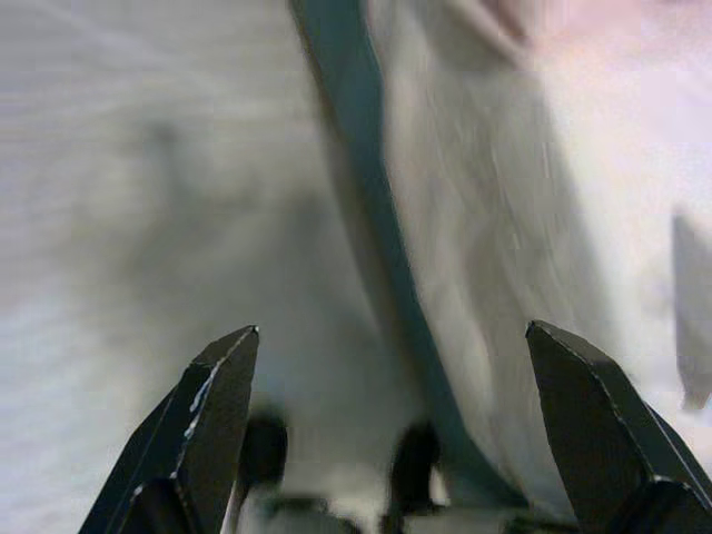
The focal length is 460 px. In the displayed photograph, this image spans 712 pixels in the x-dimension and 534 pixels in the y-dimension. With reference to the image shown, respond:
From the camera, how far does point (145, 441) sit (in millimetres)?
74

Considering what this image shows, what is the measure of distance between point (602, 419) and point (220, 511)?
2.71 inches

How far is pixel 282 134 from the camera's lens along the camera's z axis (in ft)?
2.604

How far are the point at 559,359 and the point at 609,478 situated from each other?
26 millimetres

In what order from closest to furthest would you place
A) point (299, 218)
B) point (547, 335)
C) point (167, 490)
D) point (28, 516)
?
point (167, 490) → point (547, 335) → point (28, 516) → point (299, 218)

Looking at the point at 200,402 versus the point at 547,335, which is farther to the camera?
the point at 547,335

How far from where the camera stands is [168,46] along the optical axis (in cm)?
79.0

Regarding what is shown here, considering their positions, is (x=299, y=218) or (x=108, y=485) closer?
(x=108, y=485)

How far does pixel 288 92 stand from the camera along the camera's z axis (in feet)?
2.636

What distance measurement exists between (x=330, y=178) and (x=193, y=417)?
2.456ft

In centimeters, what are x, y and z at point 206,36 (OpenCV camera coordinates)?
(-27.0, -40.5, 79.7)

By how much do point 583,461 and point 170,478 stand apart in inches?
2.88

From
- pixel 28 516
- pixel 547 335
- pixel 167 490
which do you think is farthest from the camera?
pixel 28 516

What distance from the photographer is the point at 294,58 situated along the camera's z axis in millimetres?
814

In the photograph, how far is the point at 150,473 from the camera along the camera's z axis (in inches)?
2.72

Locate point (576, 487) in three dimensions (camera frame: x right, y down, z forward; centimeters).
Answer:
(4.2, 4.3, 8.7)

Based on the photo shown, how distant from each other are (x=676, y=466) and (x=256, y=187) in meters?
0.765

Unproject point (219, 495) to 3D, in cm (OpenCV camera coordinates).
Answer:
(-2.4, 3.9, 7.7)

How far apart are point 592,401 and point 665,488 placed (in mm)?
19

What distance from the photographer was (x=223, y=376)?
84mm

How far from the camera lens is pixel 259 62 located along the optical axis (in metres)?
0.804

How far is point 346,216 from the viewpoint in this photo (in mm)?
800

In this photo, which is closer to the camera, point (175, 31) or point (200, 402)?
point (200, 402)
